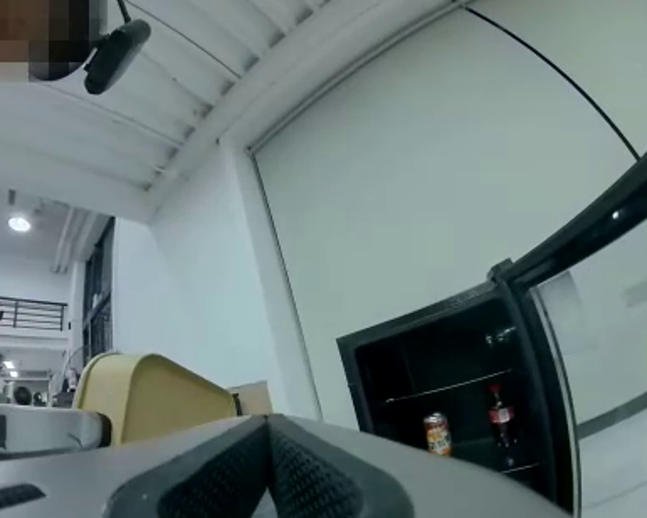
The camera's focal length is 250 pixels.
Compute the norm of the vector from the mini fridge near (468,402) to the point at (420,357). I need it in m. My estimate is 0.22 m.
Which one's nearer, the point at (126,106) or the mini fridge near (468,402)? It's the mini fridge near (468,402).
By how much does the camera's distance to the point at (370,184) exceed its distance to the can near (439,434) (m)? Just about 0.76 m.
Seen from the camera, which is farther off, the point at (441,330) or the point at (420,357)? I think the point at (420,357).
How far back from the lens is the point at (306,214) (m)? Looks like 1.51 m.
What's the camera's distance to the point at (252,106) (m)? The depth is 1.69 m.
